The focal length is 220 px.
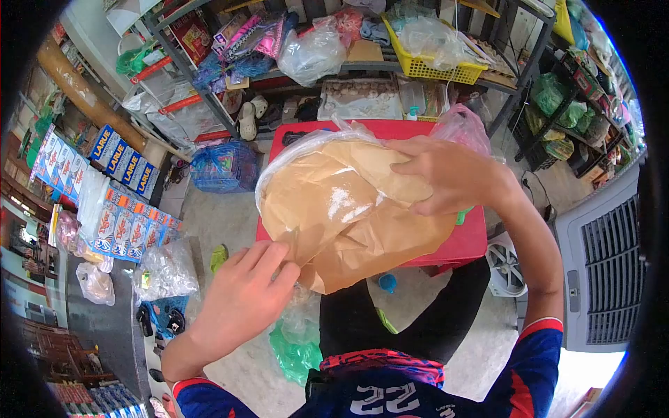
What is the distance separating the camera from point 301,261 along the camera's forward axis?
27.4 centimetres

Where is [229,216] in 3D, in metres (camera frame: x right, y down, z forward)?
(-0.532, 0.037, 1.084)

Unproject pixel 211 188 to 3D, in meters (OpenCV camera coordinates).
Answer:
(-0.616, -0.116, 1.020)

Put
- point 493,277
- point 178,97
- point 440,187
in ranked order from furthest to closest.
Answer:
point 178,97, point 493,277, point 440,187

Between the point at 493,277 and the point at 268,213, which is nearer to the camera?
the point at 268,213

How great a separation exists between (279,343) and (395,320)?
528 mm

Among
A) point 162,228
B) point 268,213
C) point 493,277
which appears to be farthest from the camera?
point 162,228

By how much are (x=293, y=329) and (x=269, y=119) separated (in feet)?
3.496

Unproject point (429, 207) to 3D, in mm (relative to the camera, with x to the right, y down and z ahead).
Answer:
(137, -4, 264)

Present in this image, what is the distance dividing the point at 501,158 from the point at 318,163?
1117 mm

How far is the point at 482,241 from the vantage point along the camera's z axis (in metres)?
0.462

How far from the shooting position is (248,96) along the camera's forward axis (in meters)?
1.166

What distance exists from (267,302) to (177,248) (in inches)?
41.19

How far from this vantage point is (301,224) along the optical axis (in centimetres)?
29.3

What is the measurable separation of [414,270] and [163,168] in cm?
171.3

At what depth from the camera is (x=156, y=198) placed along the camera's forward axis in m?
1.144

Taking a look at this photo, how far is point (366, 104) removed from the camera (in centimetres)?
103.6

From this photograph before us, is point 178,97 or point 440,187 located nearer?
point 440,187

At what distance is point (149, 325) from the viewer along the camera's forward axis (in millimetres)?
853

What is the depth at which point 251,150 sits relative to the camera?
1089mm

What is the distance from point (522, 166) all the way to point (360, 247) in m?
1.428

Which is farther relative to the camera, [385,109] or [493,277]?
[385,109]

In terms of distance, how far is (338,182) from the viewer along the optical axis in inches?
13.88
